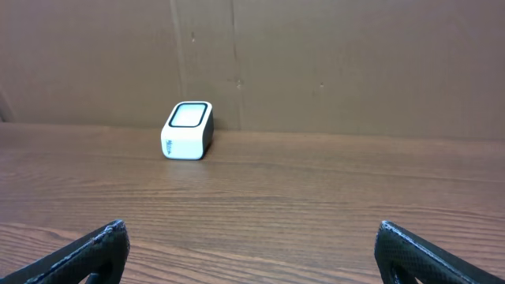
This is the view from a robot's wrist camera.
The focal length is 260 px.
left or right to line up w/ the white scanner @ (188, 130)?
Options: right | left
left
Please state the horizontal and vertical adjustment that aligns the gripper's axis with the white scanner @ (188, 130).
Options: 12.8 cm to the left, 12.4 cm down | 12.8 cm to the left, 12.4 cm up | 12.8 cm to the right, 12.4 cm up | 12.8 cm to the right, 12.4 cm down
12.8 cm to the left, 12.4 cm down
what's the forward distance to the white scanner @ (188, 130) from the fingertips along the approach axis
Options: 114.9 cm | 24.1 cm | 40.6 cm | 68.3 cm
40.6 cm
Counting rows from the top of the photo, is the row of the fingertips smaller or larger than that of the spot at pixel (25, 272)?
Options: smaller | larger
smaller
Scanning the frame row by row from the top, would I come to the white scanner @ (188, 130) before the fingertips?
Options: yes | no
yes
